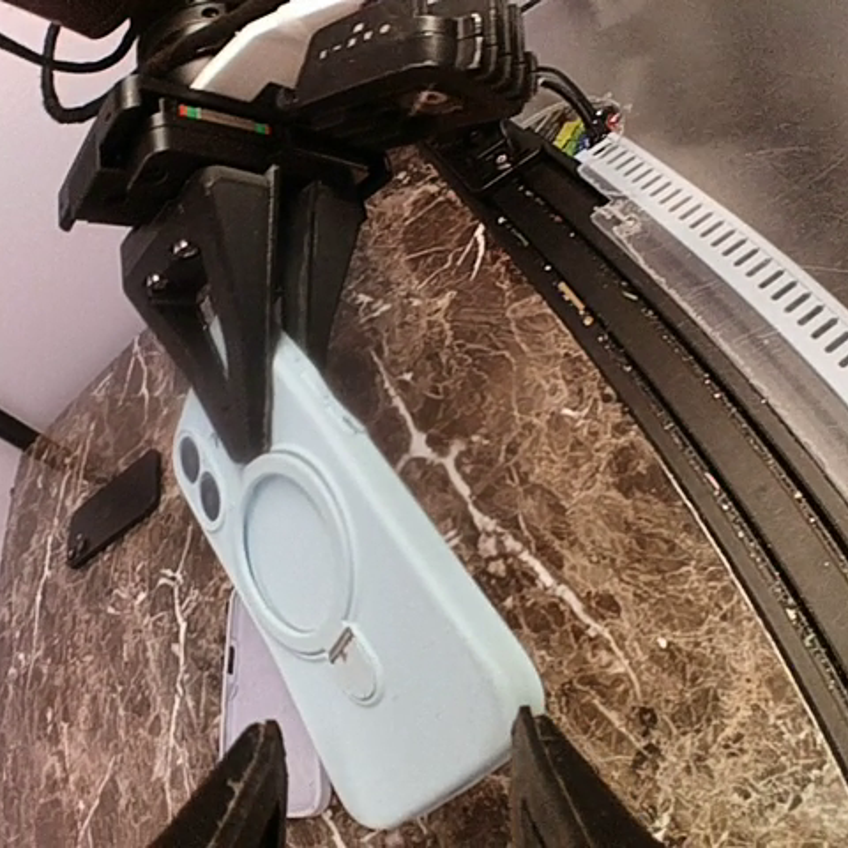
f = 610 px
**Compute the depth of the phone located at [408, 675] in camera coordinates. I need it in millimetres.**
about 125 millimeters

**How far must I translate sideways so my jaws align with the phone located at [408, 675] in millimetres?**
right: 3 millimeters

